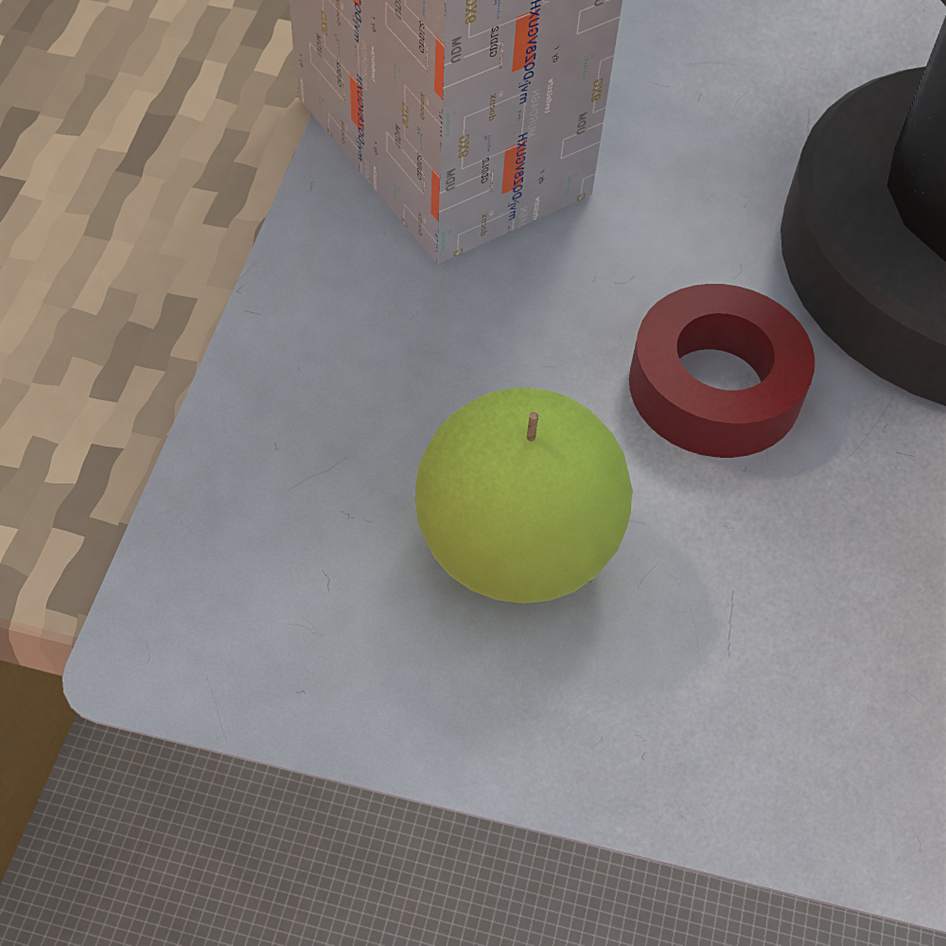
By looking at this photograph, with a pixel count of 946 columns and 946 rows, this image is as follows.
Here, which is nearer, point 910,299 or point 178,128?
point 910,299

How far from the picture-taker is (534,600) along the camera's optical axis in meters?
0.409

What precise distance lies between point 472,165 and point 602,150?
0.280ft

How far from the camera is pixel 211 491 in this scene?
17.65 inches

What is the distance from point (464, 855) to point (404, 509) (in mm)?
789

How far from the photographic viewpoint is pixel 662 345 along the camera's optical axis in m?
0.465

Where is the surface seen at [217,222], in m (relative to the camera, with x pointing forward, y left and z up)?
(0.514, 0.092, 0.090)

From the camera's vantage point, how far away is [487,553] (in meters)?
0.393

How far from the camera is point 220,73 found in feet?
1.832

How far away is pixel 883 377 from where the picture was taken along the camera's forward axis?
18.91 inches

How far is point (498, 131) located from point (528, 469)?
137 mm

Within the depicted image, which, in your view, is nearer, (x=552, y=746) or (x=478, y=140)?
(x=552, y=746)

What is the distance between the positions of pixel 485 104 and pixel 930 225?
15.0 centimetres

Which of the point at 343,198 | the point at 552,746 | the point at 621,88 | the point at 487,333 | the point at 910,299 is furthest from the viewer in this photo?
the point at 621,88

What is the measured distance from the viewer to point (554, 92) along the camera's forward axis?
0.471m

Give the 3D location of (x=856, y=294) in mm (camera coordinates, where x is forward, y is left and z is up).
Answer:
(467, -125, 58)

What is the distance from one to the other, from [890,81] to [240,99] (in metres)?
0.242

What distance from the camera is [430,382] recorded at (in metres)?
0.476

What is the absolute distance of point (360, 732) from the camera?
40.5 centimetres

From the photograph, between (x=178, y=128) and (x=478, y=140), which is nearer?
(x=478, y=140)

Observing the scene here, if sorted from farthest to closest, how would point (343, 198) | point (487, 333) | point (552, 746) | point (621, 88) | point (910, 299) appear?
point (621, 88)
point (343, 198)
point (487, 333)
point (910, 299)
point (552, 746)

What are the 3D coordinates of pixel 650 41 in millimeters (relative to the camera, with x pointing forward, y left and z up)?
(578, -72, 174)

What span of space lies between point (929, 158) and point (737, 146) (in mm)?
104
